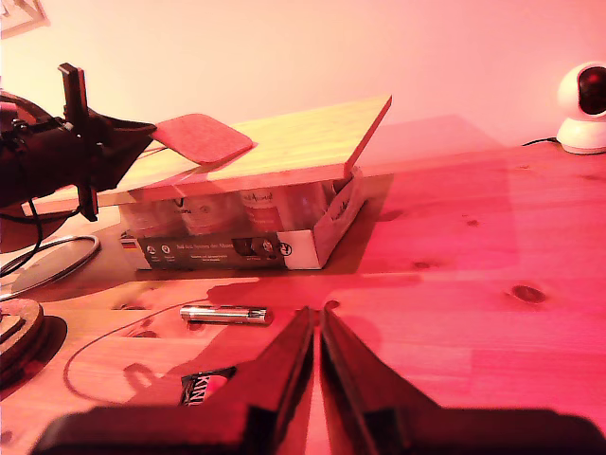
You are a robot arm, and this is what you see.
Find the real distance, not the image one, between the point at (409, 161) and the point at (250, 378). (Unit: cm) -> 72.2
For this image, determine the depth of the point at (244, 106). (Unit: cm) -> 80.2
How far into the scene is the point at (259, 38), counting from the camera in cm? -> 73.1
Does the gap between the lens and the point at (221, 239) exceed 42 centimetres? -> Yes.
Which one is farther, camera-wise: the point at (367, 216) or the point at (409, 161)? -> point at (409, 161)
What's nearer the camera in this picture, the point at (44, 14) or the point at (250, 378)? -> point at (250, 378)
